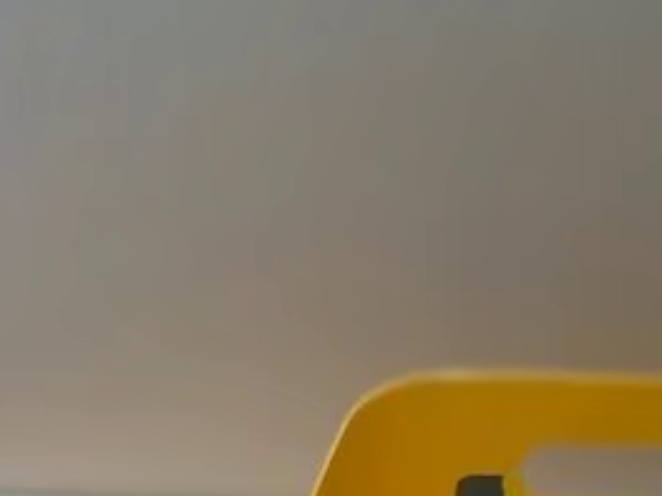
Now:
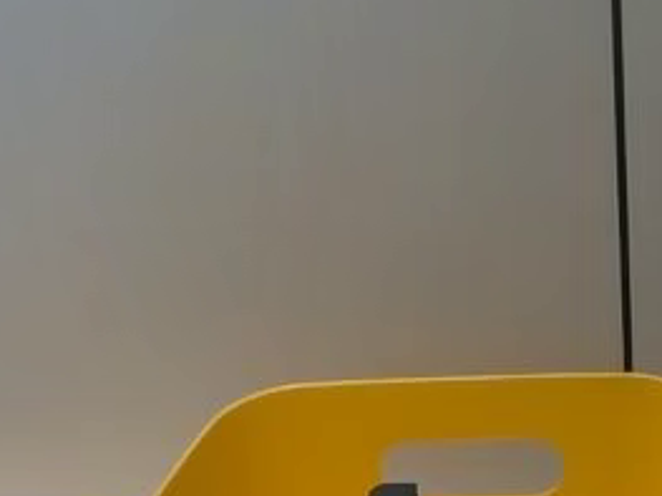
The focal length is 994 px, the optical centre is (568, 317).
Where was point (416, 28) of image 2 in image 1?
out of view
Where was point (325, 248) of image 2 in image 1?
[455, 212]
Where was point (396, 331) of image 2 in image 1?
[525, 308]
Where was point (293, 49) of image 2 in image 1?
out of view
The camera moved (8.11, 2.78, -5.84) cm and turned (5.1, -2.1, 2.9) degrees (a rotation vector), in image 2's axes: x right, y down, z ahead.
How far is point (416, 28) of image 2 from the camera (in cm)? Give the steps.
Match in image 1: out of view, so can't triangulate
Depth ~ 41.7 cm
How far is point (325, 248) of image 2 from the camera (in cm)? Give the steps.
Match in image 1: (455, 212)
Lens distortion: small
Corrected for the turn = (455, 212) rotated by (-5.1, 2.1, -2.9) degrees = (489, 306)
Parallax in x = 489 - 325 = 164 px
Pixels from centre = 489 - 568 = -79 px
Depth = (focal length * move right - pixels from centre * move ahead) / parallax = (994 * 8.11 - (-79) * (-5.84)) / 164 = (8061.34 - 461.36) / 164 = 7599.98 / 164 = 46.3 cm
